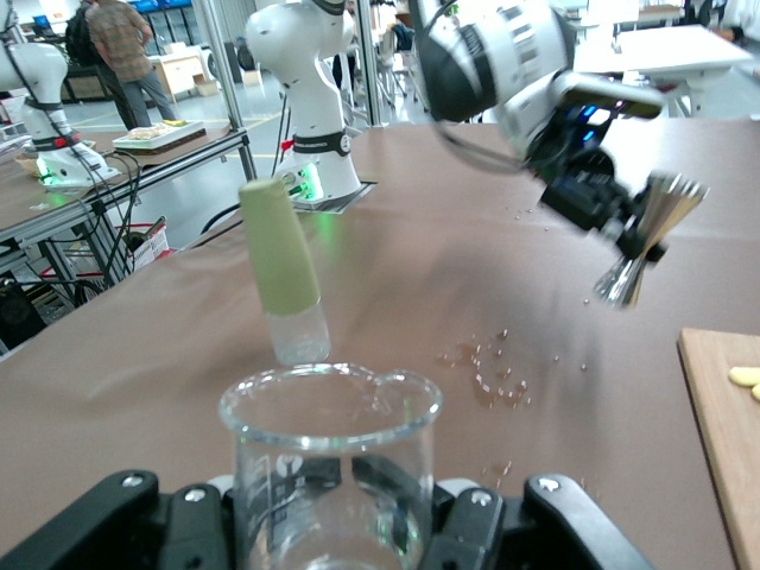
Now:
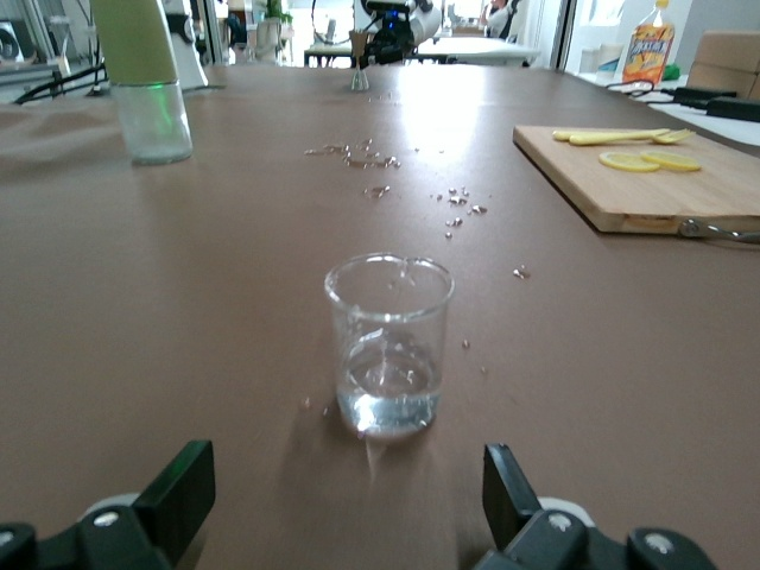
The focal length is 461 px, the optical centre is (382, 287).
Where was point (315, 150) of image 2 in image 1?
[445, 351]
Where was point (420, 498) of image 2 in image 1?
out of view
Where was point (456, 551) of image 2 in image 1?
out of view
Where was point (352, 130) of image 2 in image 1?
[489, 299]
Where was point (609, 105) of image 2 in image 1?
out of view
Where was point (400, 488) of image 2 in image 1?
out of view
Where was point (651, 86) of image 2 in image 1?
out of view
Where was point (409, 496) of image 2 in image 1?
out of view
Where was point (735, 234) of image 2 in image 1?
out of view
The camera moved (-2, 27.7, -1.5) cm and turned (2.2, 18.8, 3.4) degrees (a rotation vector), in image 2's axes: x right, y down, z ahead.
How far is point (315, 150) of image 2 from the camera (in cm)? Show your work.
In image 1: (445, 351)
Lens distortion: small
Corrected for the turn = (445, 351) rotated by (-2.2, -18.8, -3.4) degrees = (297, 371)
Parallax in y = 371 - 150 = 221 px
Pixels from centre = 371 - 287 = 84 px
Depth = (focal length * move down - pixels from centre * move ahead) / parallax = (461 * 27.7 - 84 * (-1.5)) / 221 = (12769.7 - (-126)) / 221 = 12895.7 / 221 = 58.4 cm
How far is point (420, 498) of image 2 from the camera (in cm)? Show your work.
In image 1: out of view, so can't triangulate
Estimated depth ≈ 16.1 cm
